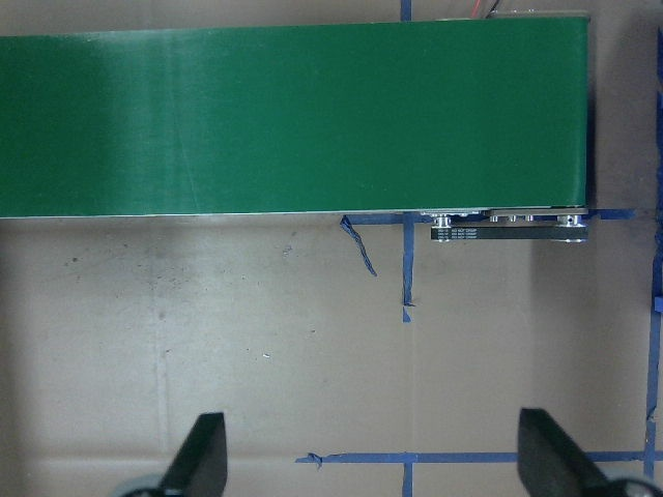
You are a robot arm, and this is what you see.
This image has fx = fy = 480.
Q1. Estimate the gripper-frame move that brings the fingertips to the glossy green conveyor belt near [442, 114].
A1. Right: 75 millimetres, up: 140 millimetres, forward: 246 millimetres

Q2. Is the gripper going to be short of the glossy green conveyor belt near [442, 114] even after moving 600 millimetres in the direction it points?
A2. Nope

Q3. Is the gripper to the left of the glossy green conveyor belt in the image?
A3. Yep

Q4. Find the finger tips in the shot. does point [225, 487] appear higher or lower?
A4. Lower

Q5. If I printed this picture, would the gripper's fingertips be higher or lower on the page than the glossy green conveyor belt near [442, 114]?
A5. Lower

